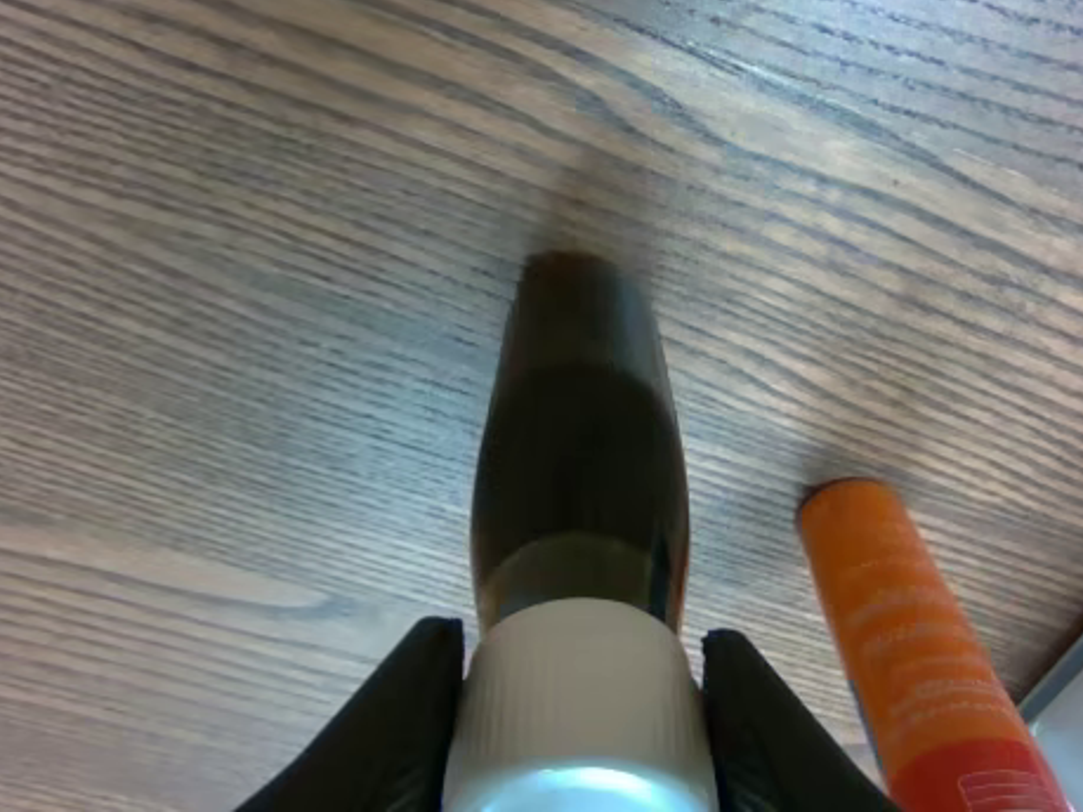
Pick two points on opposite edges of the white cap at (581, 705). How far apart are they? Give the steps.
Real size ~ 2.4 cm
Endpoints: (461, 705), (699, 705)
Apparent size = 699 - 461 = 238 px
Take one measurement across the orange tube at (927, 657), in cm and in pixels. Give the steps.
Real size ~ 2.6 cm
Endpoints: (856, 696), (972, 633)
Apparent size = sqrt((972 - 856)**2 + (696 - 633)**2) = 132 px
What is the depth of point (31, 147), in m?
0.156
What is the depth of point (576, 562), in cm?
9.2
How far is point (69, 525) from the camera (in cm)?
20.5
